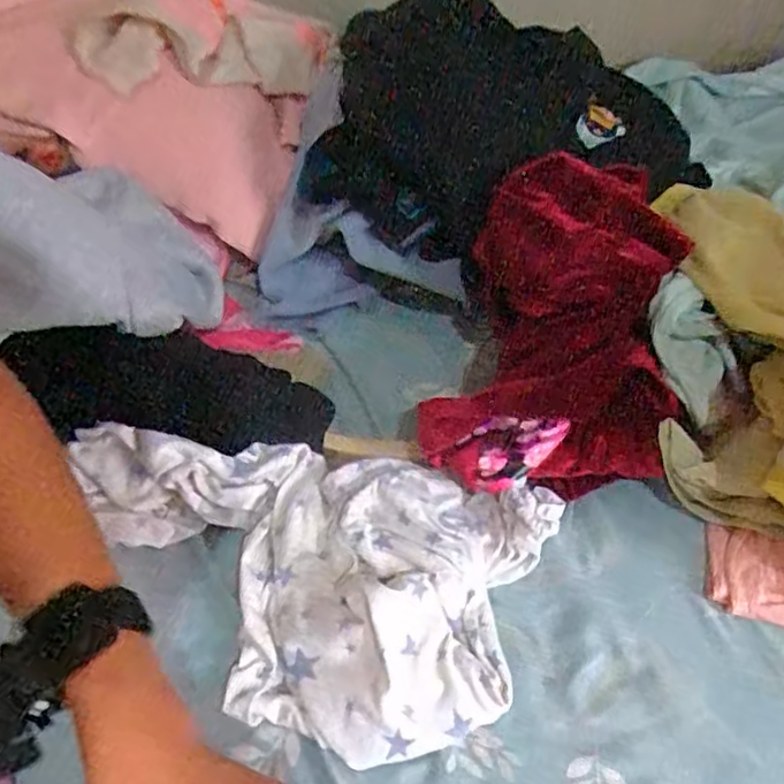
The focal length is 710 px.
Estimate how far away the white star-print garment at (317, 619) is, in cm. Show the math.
Edge pixels: (68, 443), (549, 538)
Actual size ≈ 34.9 cm
Size in pixels = √((549 − 68)² + (538 − 443)²) = 490 px
Distance from the camera = focal length × actual size ÷ size in pixels = 710 × 34.9 ÷ 490 = 50.6 cm
